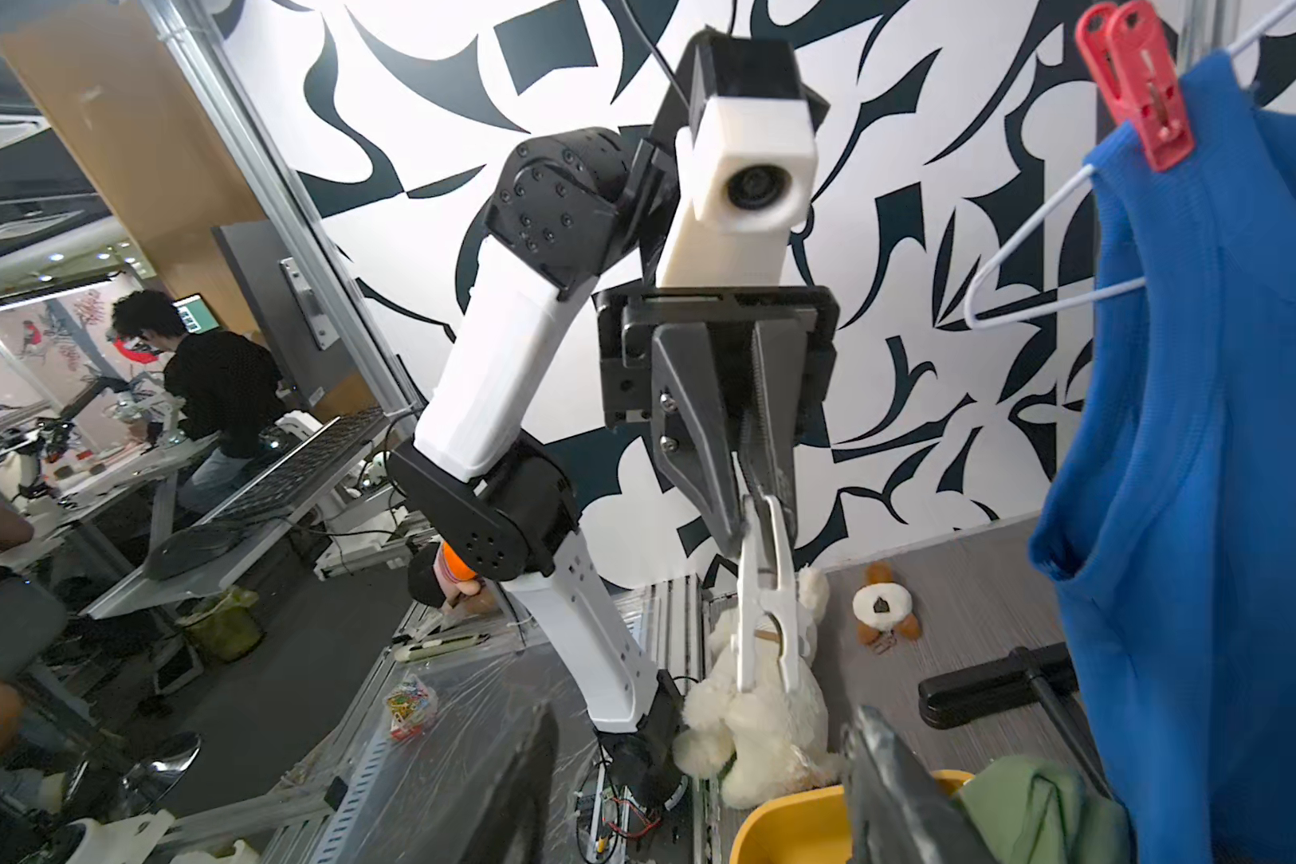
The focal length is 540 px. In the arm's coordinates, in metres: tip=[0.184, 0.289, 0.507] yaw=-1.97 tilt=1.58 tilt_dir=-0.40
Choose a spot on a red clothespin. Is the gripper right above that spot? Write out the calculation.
Red clothespin: at (1122, 41)
Spot straight below the gripper: below the picture
Gap right in the picture ≈ 0.160 m
Gap up in the picture ≈ 0.147 m
Picture right, in the arm's axes = (cos(yaw), sin(yaw)) = (cos(-1.97), sin(-1.97)) = (-0.389, -0.921)
Picture up, in the arm's axes = (-sin(yaw), cos(yaw)) = (0.921, -0.389)
Move = gap right × picture right + gap up × picture up = 0.160 × (-0.389, -0.921) + 0.147 × (0.921, -0.389) = (0.073, -0.205) m
Target = tip + move = (0.184, 0.289) + (0.073, -0.205) = (0.257, 0.084) m
Distance to move = √(0.073² + (-0.205)²) = 0.218 m
Lined up (within 0.02 m)? 0.218 ≥ 0.02, so no
